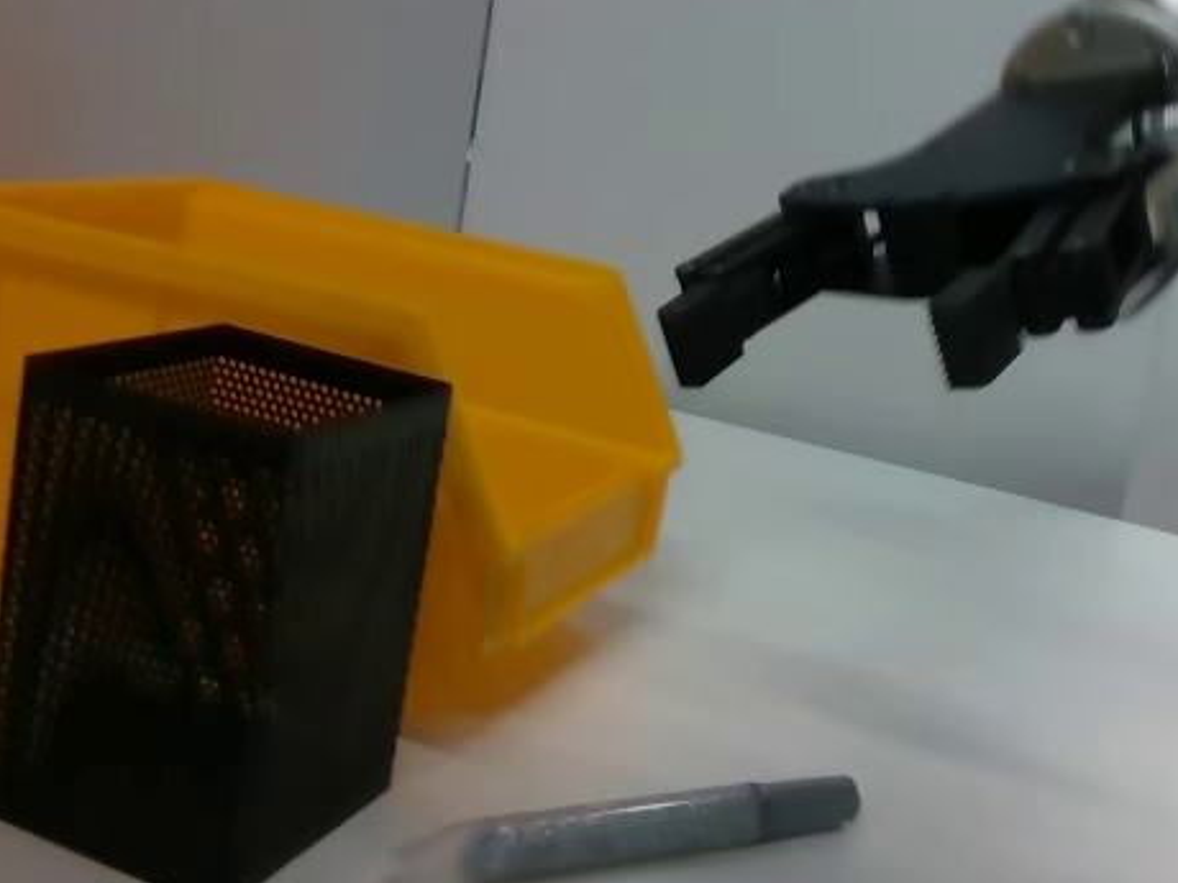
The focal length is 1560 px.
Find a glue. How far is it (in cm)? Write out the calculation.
Pixel: (633, 827)
Opposite edges: (621, 801), (630, 866)
Size in pixels = sqrt((630 - 621)^2 + (866 - 801)^2) = 66 px
Real size ≈ 1.6 cm
Distance = focal length * real size / size in pixels = 1560 * 1.6 / 66 = 37.8 cm
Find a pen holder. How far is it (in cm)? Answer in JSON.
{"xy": [213, 595], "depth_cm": 33.6}
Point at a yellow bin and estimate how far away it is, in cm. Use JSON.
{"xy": [341, 290], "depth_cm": 42.9}
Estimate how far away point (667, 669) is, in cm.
51.9
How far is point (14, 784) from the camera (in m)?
0.363
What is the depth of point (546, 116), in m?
0.934
